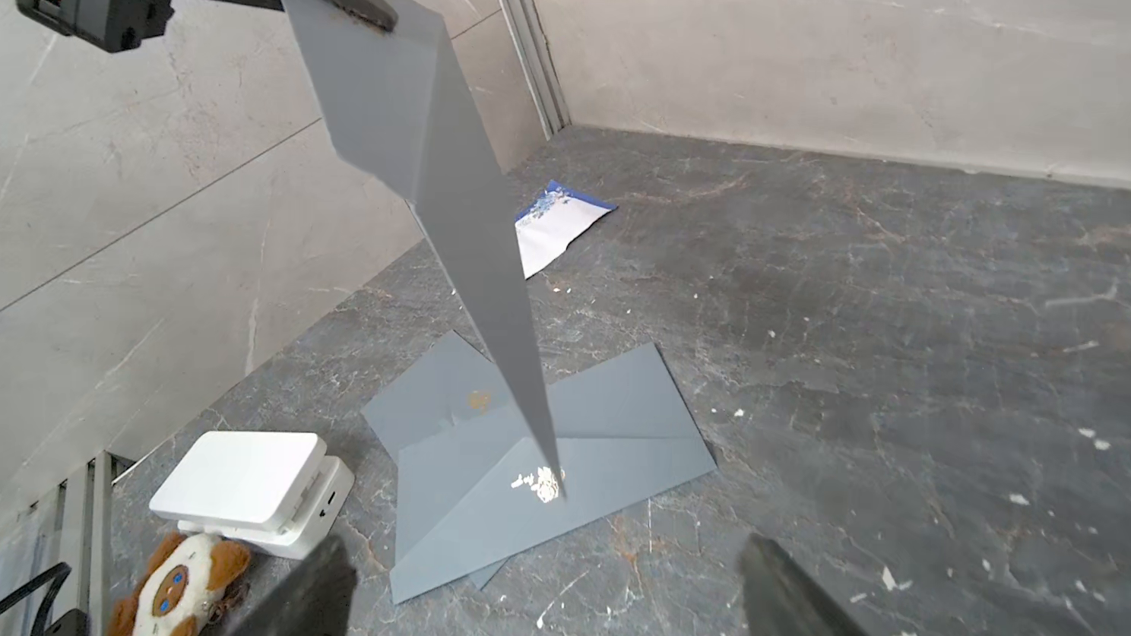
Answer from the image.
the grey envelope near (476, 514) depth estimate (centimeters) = 34.6
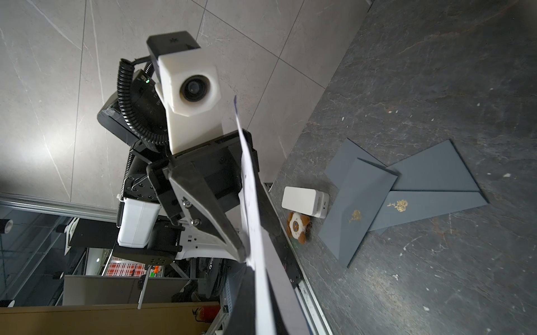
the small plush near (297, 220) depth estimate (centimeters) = 55.5
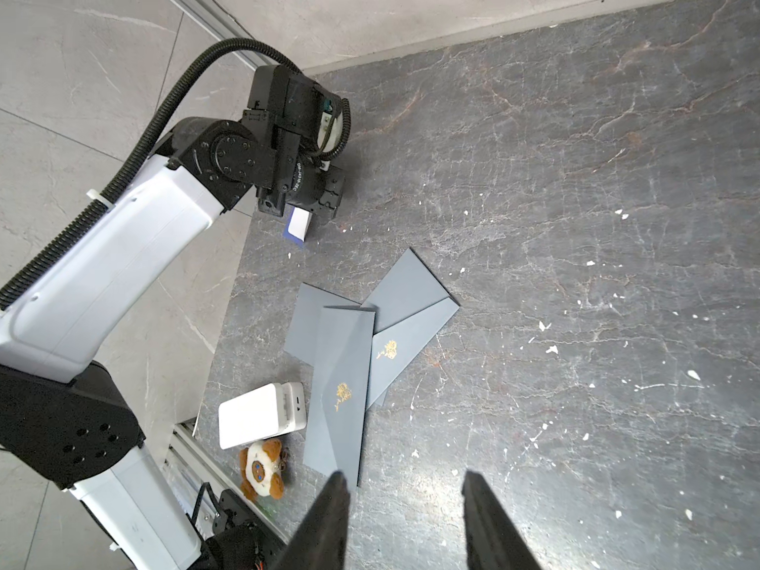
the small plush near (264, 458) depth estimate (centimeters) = 48.5
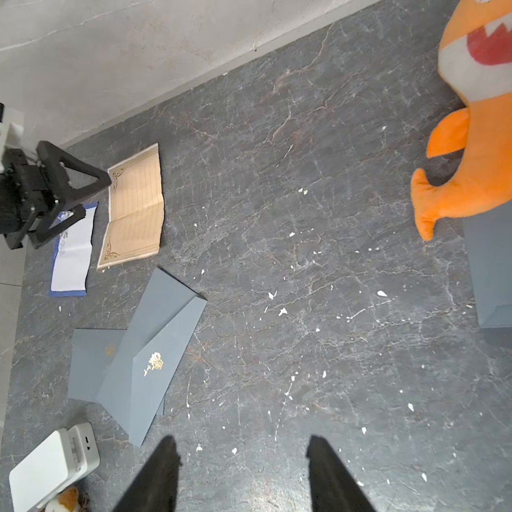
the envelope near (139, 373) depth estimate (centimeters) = 45.2
